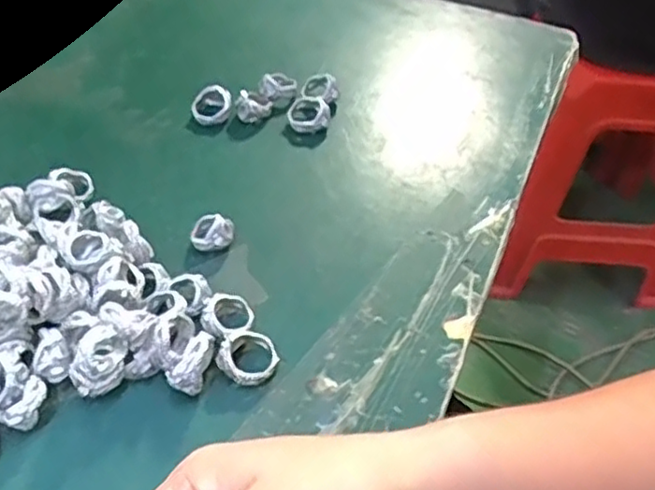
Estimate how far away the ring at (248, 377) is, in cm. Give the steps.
Edges: (215, 358), (279, 358)
Real size ≈ 3.3 cm
Size in pixels = 279 − 215 = 64 px
Focal length ≈ 660 px
Depth = focal length × real size ÷ size in pixels = 660 × 3.3 ÷ 64 = 34.0 cm
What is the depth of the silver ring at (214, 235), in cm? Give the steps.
Edges: (190, 233), (234, 233)
Real size ≈ 2.7 cm
Size in pixels = 234 − 190 = 44 px
Depth = focal length × real size ÷ size in pixels = 660 × 2.7 ÷ 44 = 40.5 cm
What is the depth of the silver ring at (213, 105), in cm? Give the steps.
Edges: (212, 84), (211, 126)
Real size ≈ 3.0 cm
Size in pixels = √((212 − 211)² + (126 − 84)²) = 42 px
Depth = focal length × real size ÷ size in pixels = 660 × 3.0 ÷ 42 = 47.1 cm
